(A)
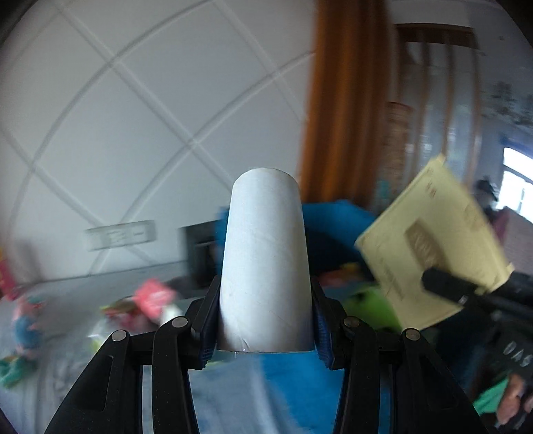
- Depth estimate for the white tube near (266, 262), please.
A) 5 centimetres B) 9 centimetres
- B)
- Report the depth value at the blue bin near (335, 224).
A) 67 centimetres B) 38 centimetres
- A)
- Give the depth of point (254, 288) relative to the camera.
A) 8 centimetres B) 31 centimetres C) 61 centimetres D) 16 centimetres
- A)
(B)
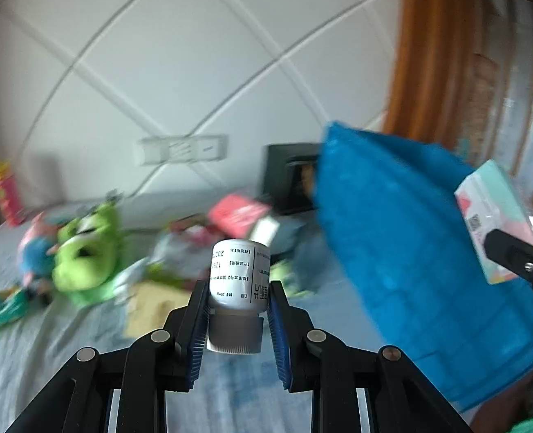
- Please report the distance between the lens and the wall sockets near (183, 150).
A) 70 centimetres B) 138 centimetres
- A)
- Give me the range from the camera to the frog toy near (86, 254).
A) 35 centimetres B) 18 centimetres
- A)
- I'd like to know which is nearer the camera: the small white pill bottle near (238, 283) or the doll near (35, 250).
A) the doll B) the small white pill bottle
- B)
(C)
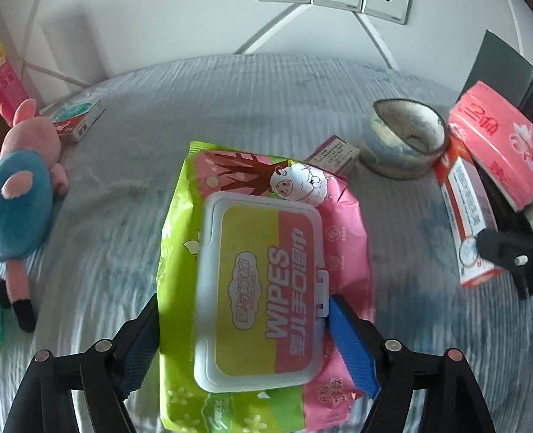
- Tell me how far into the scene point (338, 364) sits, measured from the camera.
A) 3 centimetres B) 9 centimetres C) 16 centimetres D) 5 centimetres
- B)
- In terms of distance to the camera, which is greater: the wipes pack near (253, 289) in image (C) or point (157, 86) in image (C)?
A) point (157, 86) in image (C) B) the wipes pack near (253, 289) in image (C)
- A)
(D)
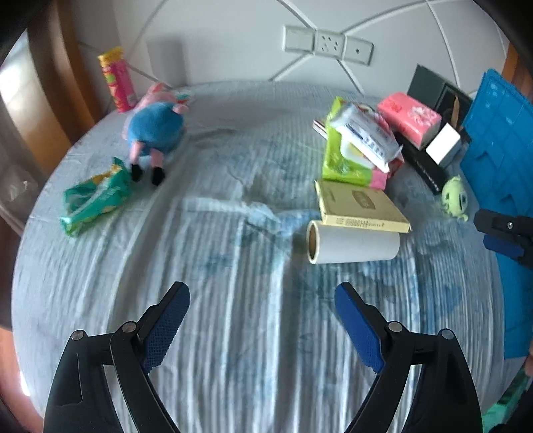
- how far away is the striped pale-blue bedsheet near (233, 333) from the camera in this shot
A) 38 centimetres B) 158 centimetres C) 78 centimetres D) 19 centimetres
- D)
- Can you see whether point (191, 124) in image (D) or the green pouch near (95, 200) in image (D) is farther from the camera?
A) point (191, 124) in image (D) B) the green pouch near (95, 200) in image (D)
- A)
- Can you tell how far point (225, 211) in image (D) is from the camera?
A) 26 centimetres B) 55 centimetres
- A)
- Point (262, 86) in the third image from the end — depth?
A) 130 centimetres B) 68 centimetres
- B)
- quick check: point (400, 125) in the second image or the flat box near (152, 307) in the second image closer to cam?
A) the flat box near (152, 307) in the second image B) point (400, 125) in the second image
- A)
